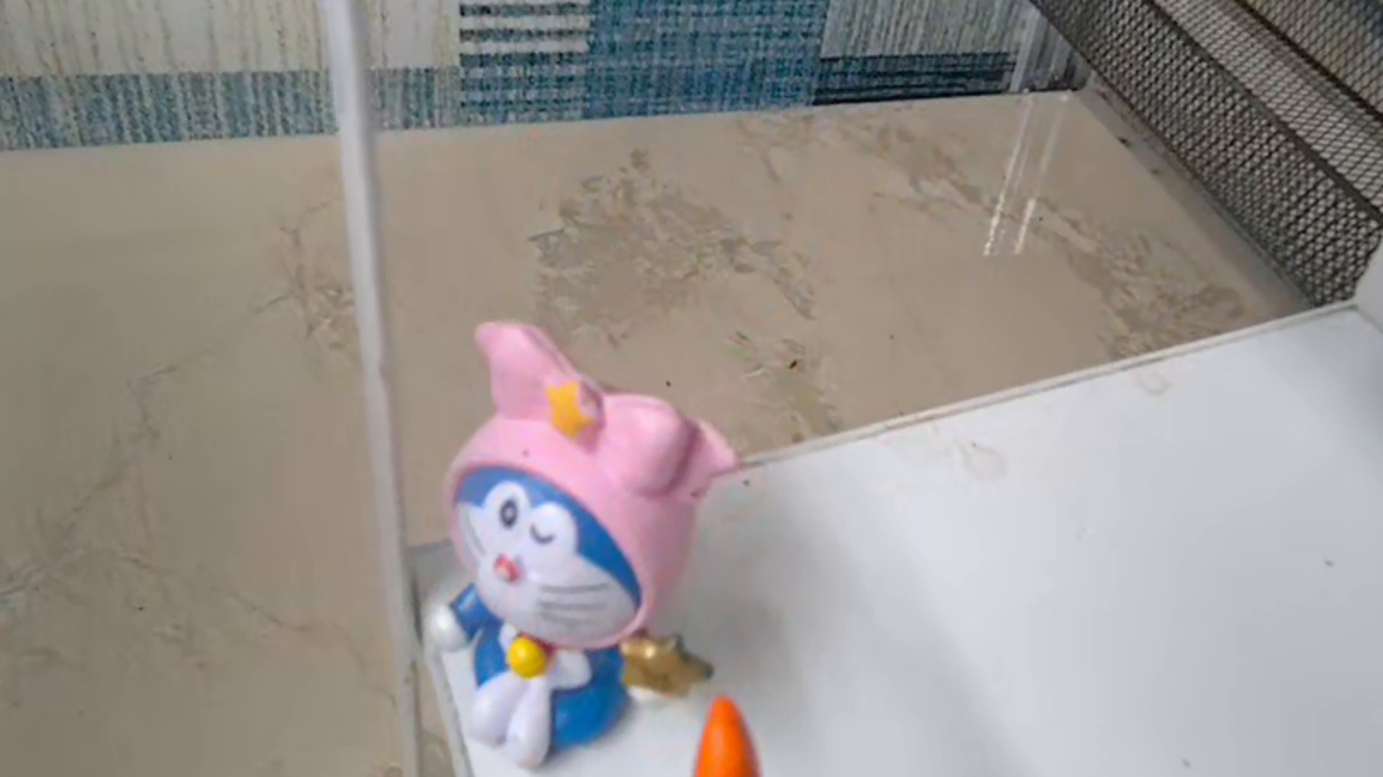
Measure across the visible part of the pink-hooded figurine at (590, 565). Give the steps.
Physical size ≈ 2.6 cm
Edge pixels: (451, 522), (671, 591)
Size in the image = √((671 − 451)² + (591 − 522)²) = 231 px
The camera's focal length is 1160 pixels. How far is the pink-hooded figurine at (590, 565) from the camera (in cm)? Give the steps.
Depth = focal length × physical size / size in the image = 1160 × 2.6 / 231 = 13.1 cm
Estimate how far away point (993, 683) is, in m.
0.164
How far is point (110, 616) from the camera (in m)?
0.336
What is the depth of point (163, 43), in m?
0.564
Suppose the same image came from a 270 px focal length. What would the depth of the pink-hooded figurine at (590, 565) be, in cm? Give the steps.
Depth = focal length × physical size / size in the image = 270 × 2.6 / 231 = 3.0 cm
